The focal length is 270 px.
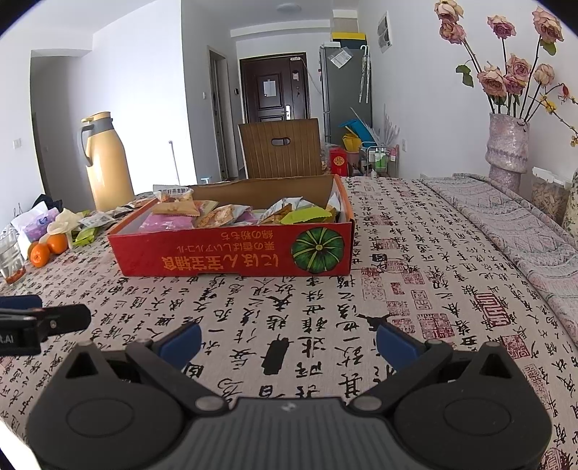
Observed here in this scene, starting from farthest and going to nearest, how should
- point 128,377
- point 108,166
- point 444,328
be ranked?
point 108,166 → point 444,328 → point 128,377

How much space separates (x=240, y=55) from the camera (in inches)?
143.75

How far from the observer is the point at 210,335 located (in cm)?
24.5

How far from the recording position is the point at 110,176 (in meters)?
0.64

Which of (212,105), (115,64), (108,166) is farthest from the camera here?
(212,105)

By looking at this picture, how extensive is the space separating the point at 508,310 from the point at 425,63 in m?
1.53

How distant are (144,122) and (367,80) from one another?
255.9cm

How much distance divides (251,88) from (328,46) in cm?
216.3

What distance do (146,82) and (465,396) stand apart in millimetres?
3344

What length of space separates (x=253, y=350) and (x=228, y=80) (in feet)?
14.54

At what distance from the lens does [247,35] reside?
3.36 meters

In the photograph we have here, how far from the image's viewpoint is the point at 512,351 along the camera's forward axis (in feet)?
0.59

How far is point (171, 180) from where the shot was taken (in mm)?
2783

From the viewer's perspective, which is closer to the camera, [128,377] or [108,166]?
[128,377]

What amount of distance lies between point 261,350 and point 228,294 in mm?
96

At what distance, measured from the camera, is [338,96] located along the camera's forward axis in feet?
8.54

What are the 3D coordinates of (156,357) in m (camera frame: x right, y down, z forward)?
(-0.042, 0.030, 0.073)

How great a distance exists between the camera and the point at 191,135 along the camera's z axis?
2579 mm

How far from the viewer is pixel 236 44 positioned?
11.596 feet

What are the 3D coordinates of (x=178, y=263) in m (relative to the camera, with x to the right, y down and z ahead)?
(-0.141, 0.002, 0.323)

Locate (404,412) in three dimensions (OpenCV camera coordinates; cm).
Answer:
(2.6, 3.4, 5.0)

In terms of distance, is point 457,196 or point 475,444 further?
point 457,196
